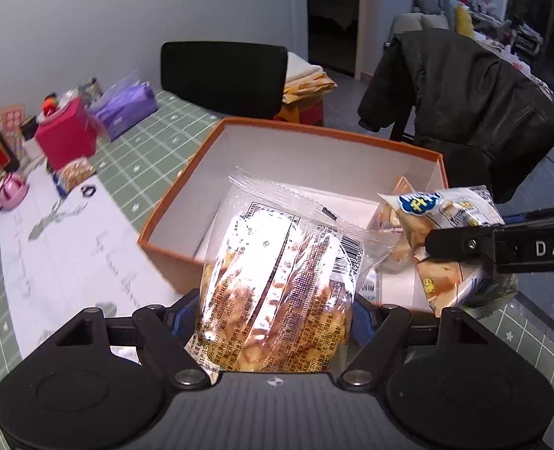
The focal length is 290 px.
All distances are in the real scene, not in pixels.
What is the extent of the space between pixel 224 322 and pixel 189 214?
0.237m

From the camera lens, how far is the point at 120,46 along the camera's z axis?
670 millimetres

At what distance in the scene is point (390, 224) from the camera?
0.305 meters

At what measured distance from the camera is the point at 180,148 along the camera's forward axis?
20.63 inches

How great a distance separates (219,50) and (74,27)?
18.57 inches

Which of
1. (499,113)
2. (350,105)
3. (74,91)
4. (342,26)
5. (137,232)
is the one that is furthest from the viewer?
(342,26)

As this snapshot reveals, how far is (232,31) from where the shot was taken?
0.942 m

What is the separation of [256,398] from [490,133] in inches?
27.97

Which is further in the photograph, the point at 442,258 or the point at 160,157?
the point at 160,157

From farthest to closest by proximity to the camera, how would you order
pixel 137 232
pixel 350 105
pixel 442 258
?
1. pixel 350 105
2. pixel 137 232
3. pixel 442 258

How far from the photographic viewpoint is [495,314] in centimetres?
28.7

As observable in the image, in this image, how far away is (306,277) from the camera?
132 mm

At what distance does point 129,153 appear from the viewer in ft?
1.753

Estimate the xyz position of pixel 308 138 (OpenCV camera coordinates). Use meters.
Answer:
(0.041, -0.111, 0.357)

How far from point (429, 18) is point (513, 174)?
7.053ft

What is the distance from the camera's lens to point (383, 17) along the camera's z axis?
1.716 meters

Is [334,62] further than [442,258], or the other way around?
[334,62]

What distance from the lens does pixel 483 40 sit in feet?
7.240

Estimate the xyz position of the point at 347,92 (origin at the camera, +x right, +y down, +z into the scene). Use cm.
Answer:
(56.1, -105.2, 206.0)

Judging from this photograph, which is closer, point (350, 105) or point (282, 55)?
point (282, 55)

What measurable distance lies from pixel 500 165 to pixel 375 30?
1.896 metres

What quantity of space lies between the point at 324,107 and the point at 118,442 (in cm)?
213.4

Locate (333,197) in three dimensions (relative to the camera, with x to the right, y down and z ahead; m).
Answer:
(0.084, -0.041, 0.421)
